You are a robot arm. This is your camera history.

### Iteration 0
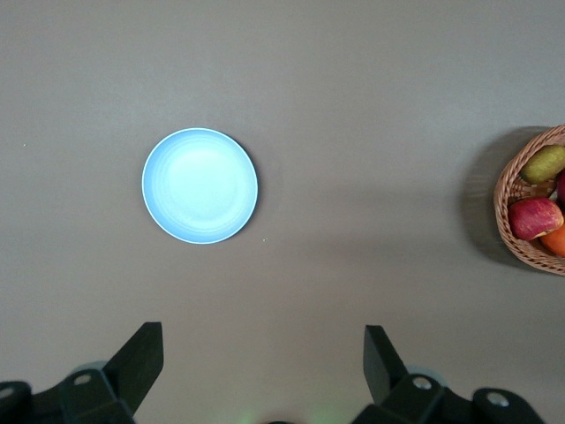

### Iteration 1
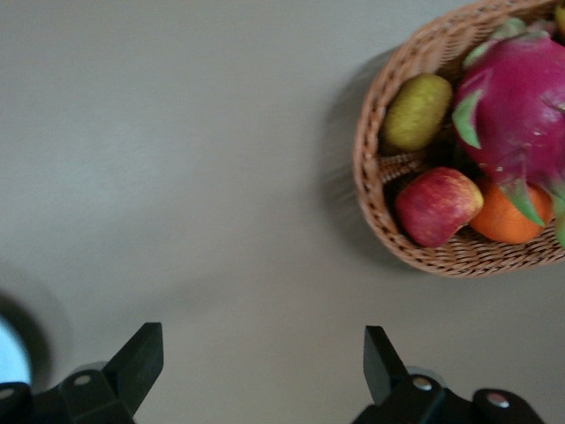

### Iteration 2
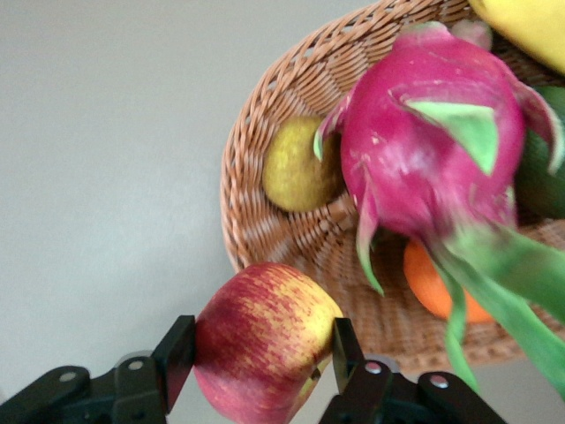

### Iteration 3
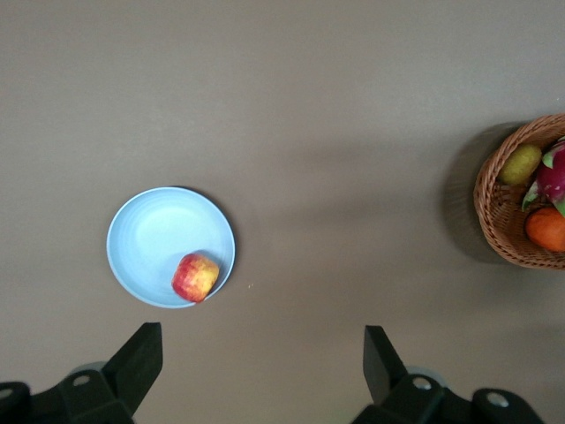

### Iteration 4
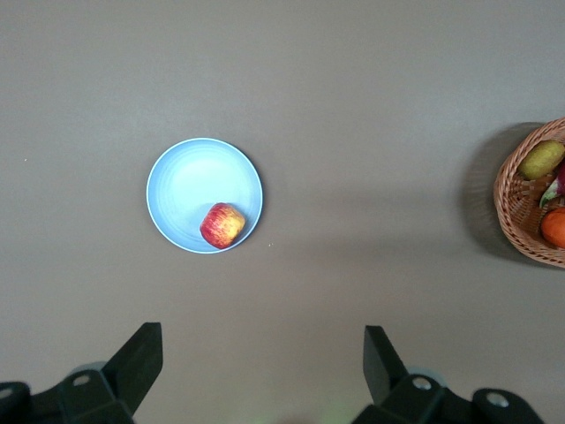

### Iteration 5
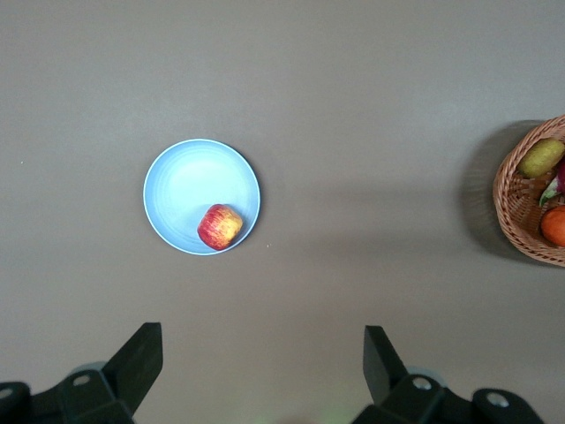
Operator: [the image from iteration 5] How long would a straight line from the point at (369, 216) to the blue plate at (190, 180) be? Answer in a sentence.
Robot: It comes to 0.323 m.
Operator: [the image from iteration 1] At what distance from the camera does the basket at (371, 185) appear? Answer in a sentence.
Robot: It's 0.303 m away.
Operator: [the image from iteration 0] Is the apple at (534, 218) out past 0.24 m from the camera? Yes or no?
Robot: Yes
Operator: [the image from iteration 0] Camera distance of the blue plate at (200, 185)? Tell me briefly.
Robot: 0.599 m.
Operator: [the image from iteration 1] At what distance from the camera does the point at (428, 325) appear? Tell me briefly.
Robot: Maybe 0.420 m.
